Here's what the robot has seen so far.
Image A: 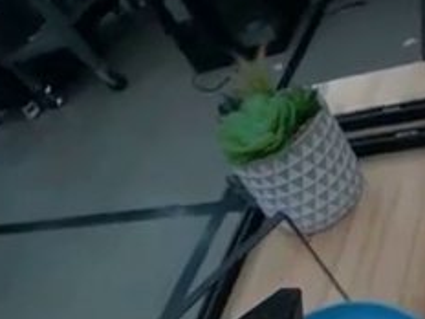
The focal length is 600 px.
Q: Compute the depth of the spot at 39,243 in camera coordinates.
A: Around 284 centimeters
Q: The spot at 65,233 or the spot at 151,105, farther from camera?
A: The spot at 151,105
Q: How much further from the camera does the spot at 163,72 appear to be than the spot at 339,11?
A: Around 55 centimeters
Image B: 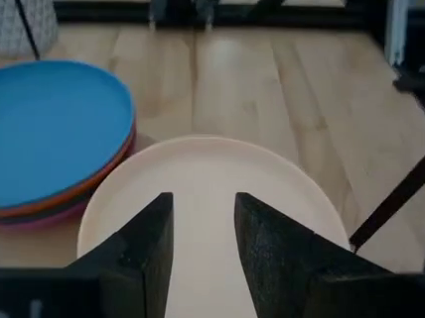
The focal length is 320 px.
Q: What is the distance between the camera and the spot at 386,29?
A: Around 60 centimeters
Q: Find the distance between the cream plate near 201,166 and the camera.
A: Around 31 centimeters
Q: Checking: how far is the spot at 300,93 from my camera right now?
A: Around 50 centimeters
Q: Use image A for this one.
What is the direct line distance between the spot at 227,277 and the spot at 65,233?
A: Around 217 centimeters
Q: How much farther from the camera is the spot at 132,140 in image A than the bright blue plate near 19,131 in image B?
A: 280 centimeters
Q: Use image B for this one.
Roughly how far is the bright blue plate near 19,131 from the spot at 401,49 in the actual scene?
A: Around 62 centimeters
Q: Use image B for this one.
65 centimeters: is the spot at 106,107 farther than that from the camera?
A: No
